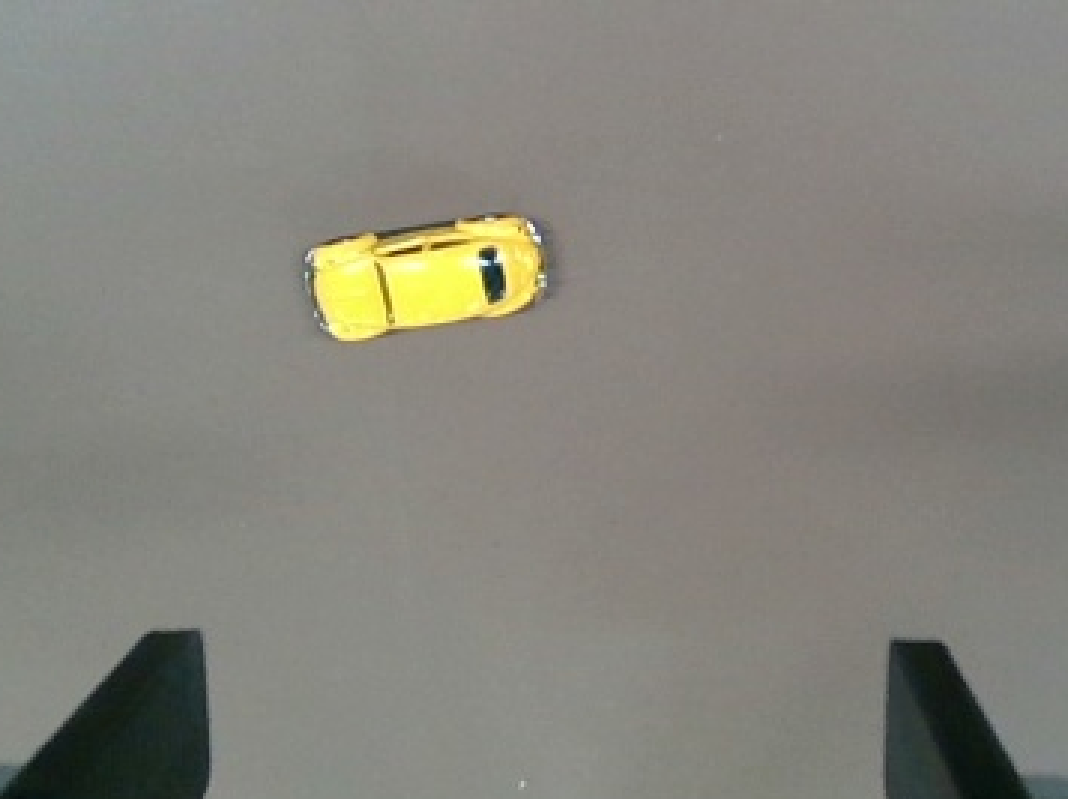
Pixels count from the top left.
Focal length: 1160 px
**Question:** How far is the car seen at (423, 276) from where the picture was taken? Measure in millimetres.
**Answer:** It's roughly 524 mm from the lens.

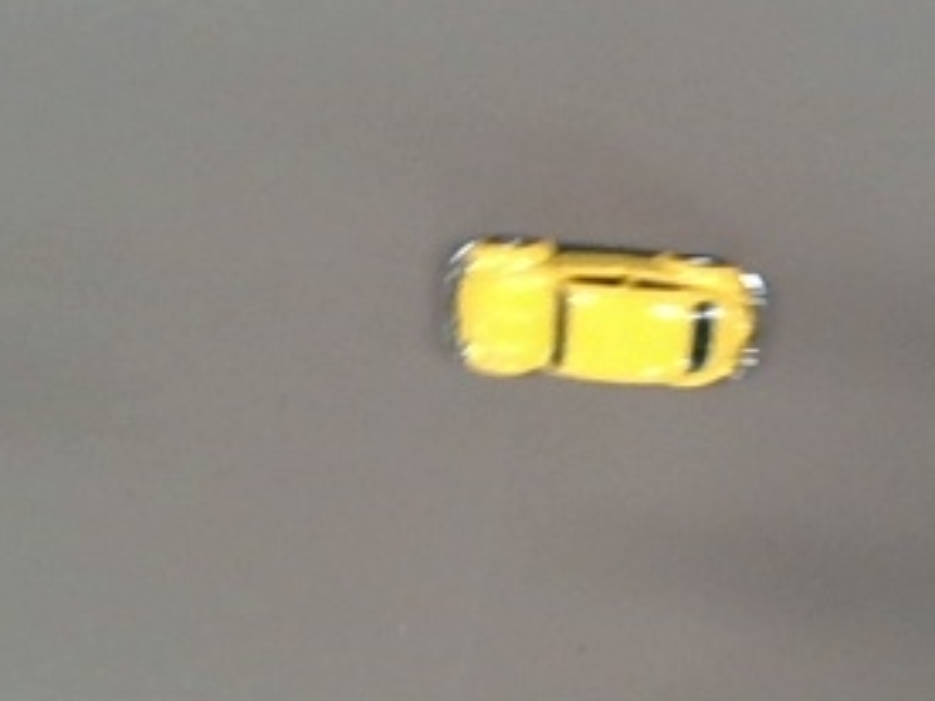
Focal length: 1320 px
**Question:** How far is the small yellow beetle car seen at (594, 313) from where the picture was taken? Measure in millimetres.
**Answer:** It's roughly 452 mm from the lens.

